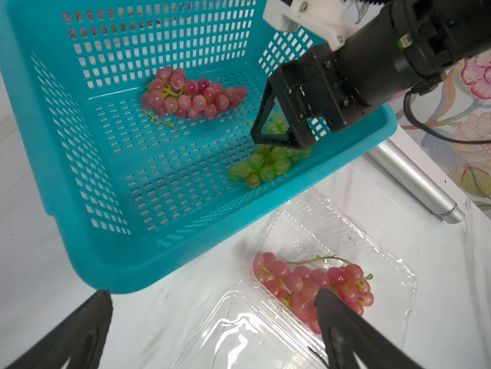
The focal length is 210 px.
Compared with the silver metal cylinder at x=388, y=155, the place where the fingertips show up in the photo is lower.
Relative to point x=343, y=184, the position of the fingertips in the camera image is lower.
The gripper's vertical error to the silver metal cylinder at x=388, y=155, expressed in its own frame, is 2.7 centimeters down.
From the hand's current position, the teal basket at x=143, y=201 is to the left.
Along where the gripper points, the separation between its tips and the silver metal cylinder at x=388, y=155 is 25.5 centimeters.
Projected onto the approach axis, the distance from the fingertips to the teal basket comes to 14.5 centimeters.
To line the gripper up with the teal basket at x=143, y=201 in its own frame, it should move 8.2 centimeters left and 3.9 centimeters down.
